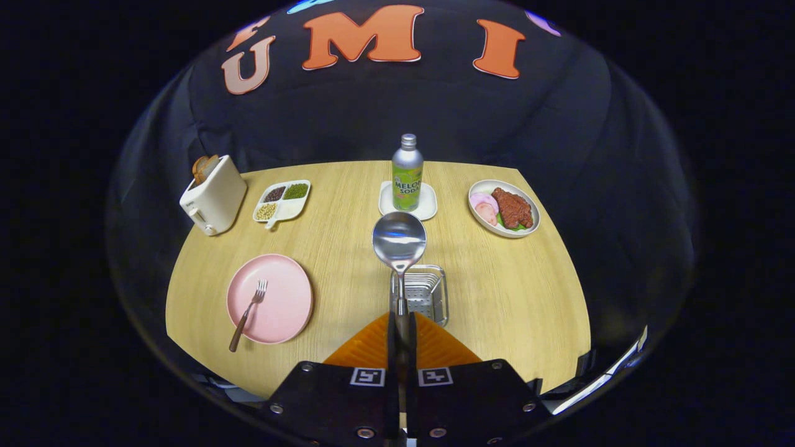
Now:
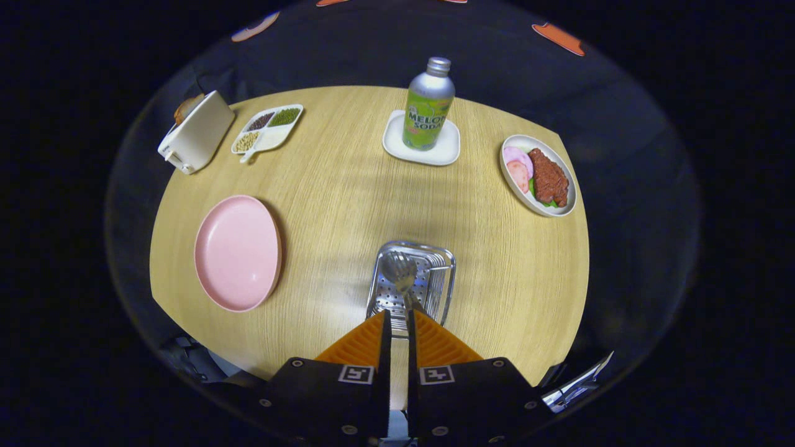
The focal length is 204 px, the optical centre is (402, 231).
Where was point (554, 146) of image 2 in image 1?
[513, 180]
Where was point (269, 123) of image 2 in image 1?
[283, 196]
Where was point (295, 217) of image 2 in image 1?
[320, 270]
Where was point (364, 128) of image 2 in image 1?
[362, 199]
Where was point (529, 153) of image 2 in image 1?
[492, 193]
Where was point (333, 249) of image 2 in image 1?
[354, 290]
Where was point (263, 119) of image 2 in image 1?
[276, 192]
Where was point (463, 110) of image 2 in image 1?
[434, 171]
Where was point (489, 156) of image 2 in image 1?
[461, 205]
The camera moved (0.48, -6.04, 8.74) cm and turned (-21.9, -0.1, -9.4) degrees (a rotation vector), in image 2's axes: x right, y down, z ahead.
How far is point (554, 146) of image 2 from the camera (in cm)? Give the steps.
In image 1: (513, 180)
Lens distortion: too large to triangulate
Depth ≈ 37.5 cm
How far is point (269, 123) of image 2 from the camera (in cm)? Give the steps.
In image 1: (283, 196)
Lens distortion: too large to triangulate
Depth ≈ 31.8 cm
